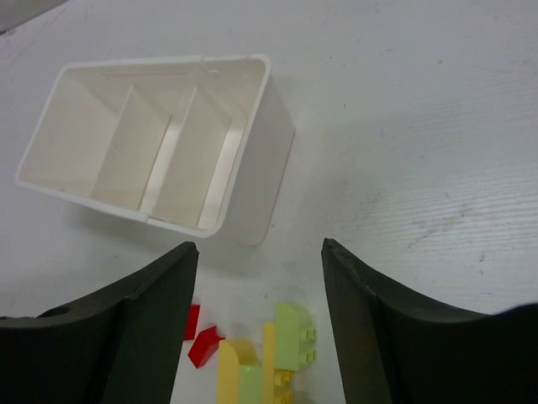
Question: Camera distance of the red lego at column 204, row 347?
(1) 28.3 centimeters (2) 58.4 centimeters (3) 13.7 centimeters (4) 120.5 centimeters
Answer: (1) 28.3 centimeters

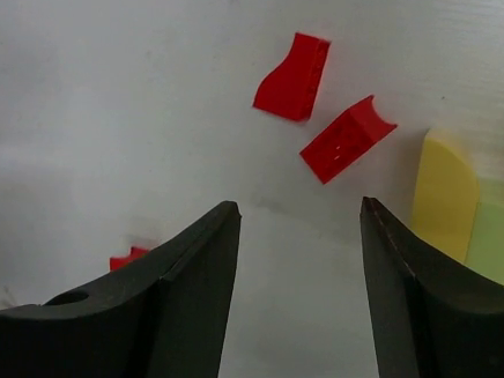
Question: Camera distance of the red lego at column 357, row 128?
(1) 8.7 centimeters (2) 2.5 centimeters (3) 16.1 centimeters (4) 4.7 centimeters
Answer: (3) 16.1 centimeters

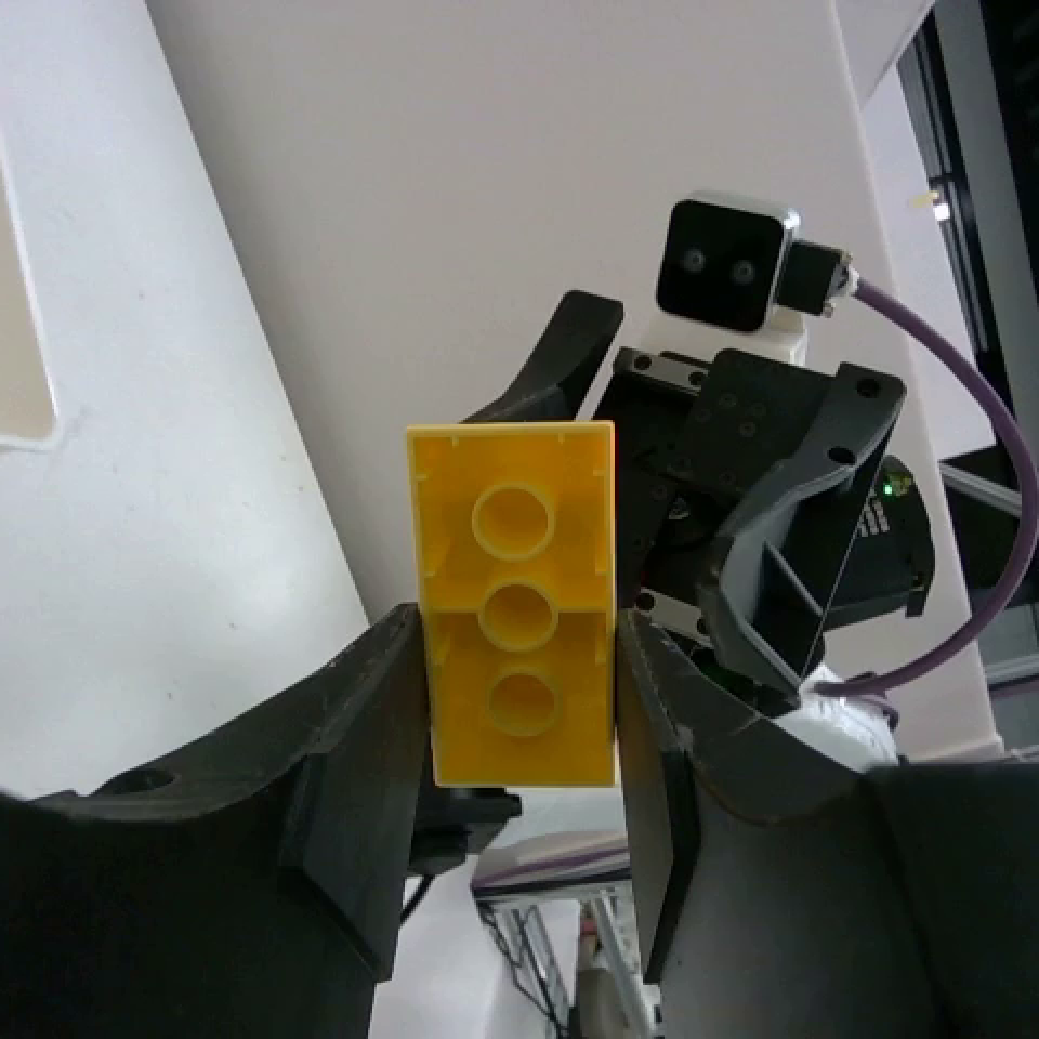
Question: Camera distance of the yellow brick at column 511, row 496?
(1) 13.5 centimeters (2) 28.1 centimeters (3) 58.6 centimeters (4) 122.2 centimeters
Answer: (1) 13.5 centimeters

